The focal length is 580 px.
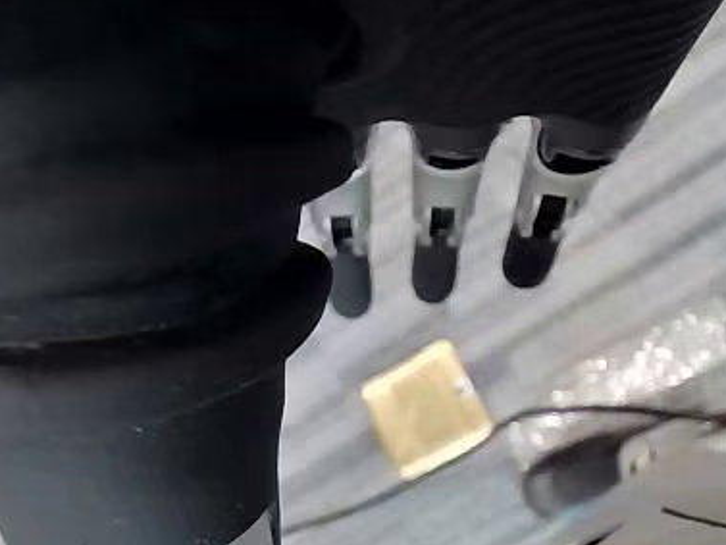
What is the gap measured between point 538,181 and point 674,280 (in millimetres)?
479

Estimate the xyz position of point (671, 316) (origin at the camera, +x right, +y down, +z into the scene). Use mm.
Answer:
(292, 41, 533)

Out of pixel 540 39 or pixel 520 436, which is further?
pixel 520 436

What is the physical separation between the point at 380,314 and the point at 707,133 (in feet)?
1.176

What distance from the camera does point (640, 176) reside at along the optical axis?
57.0cm

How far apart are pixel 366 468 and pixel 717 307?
1.210 ft

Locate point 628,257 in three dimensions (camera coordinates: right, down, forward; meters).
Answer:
(0.257, -0.015, 0.557)

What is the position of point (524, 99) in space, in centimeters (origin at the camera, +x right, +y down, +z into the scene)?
(2.2, -2.3, 8.3)

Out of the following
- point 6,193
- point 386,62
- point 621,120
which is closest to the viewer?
point 6,193

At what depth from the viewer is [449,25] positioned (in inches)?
2.63

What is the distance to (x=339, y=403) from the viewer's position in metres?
0.588

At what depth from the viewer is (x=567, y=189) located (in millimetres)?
134

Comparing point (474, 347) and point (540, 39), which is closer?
point (540, 39)

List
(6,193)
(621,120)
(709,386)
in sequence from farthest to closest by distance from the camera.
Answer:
1. (709,386)
2. (621,120)
3. (6,193)

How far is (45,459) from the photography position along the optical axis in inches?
1.93

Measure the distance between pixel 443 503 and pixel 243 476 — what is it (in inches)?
20.28

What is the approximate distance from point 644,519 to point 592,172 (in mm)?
102

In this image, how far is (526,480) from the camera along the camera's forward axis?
1.701 feet

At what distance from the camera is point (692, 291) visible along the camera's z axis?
0.532 metres

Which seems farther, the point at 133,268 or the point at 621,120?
the point at 621,120

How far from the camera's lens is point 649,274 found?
547mm

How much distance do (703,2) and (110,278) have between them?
0.239ft

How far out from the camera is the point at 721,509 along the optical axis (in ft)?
0.434
